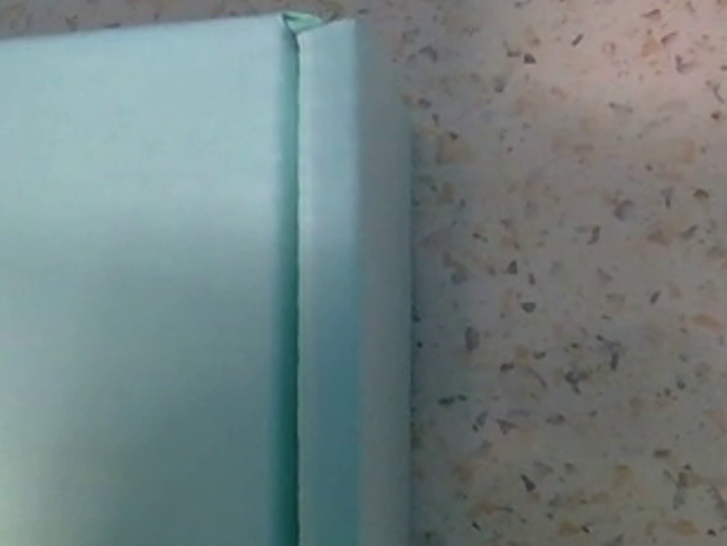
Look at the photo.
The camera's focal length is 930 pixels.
- What's the camera depth reading for the spot at pixel (190,544)?
A: 0.149m B: 0.059m C: 0.094m D: 0.037m
- C
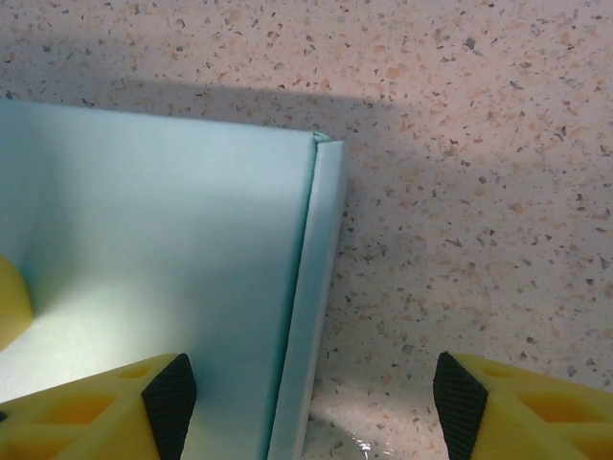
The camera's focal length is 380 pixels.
- What's the camera depth reading for the spot at pixel (4,217)?
A: 0.067m B: 0.109m
- B
